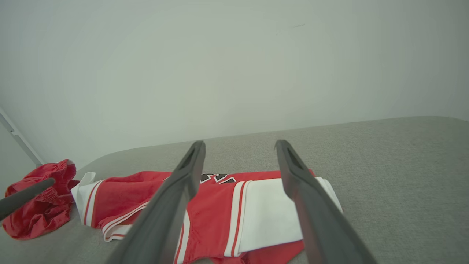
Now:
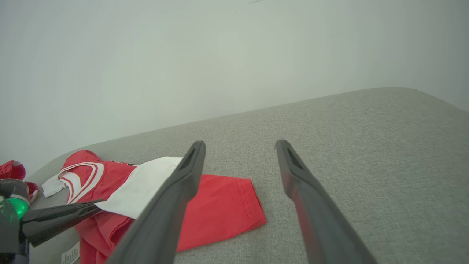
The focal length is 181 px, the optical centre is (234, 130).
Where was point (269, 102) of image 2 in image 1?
[303, 121]
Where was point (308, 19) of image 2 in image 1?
[351, 43]
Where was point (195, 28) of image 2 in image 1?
[237, 48]
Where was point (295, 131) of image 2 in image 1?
[338, 156]
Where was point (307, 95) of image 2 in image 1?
[344, 117]
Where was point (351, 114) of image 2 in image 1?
[397, 143]
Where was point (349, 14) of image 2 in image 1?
[394, 40]
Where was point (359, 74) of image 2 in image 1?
[402, 100]
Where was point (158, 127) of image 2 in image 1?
[191, 138]
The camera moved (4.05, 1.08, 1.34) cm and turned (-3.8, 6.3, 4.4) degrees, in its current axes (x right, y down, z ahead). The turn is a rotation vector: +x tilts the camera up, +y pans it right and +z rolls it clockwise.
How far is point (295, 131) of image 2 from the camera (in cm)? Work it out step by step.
Match in image 1: (338, 156)
Lens distortion: small
Corrected for the turn = (338, 156) rotated by (3.8, -6.3, -4.4) degrees = (314, 136)
Shift in x = 314 - 295 = 19 px
Pixels from centre = 314 - 234 = 80 px
Depth = (focal length * move right - pixels from centre * move ahead) / shift = (181 * 4.05 - 80 * 1.34) / 19 = (733.05 - 107.2) / 19 = 625.85 / 19 = 32.9 cm
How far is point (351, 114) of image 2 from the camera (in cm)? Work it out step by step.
Match in image 1: (397, 143)
Lens distortion: too large to triangulate
Depth by eye: about 33.2 cm
